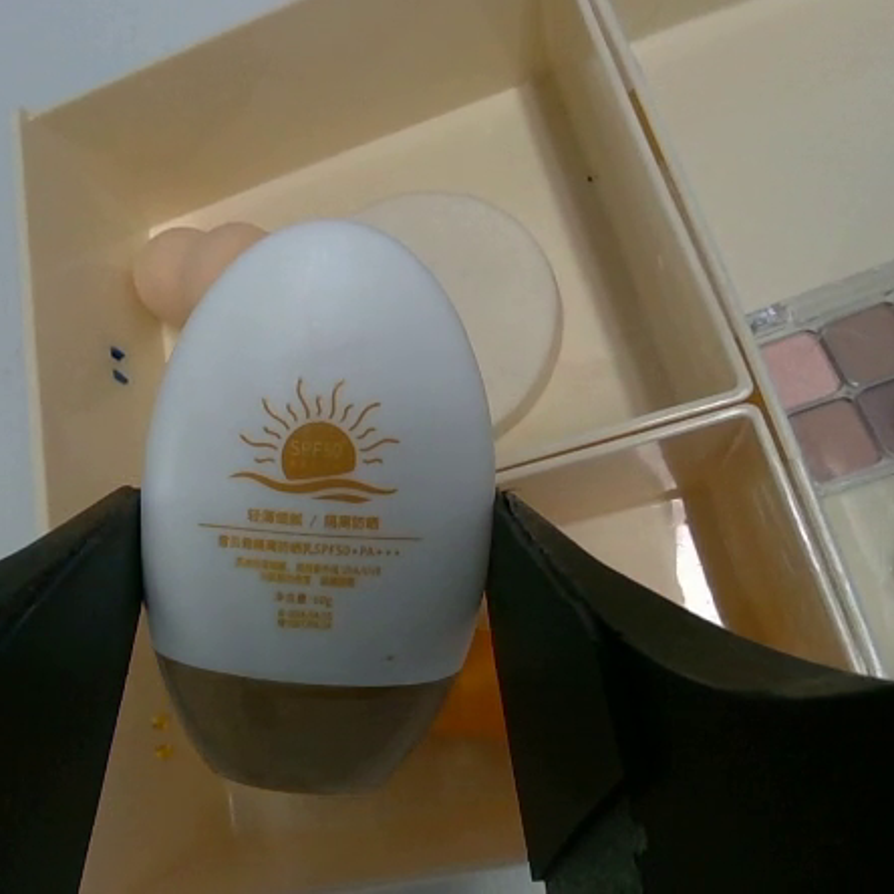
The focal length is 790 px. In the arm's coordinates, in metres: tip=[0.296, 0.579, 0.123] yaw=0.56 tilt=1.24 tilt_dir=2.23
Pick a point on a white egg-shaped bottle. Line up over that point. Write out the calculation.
White egg-shaped bottle: pixel (317, 510)
Going straight down, the gripper lands at: (317, 510)
Gap right in the image ≈ 0.007 m
Gap up in the image ≈ -0.006 m
Image right, in the arm's axes = (cos(yaw), sin(yaw)) = (cos(0.56), sin(0.56)) = (0.847, 0.531)
Image up, in the arm's axes = (-sin(yaw), cos(yaw)) = (-0.531, 0.847)
Move = gap right · image right + gap up · image up = 0.007 · (0.847, 0.531) + (-0.006) · (-0.531, 0.847) = (0.009, -0.001) m
New position = tip + move = (0.296, 0.579) + (0.009, -0.001) = (0.305, 0.578) m
Length of the move = √(0.009² + (-0.001)²) = 0.009 m
Lined up already (within 0.02 m)? 0.009 < 0.02, so yes
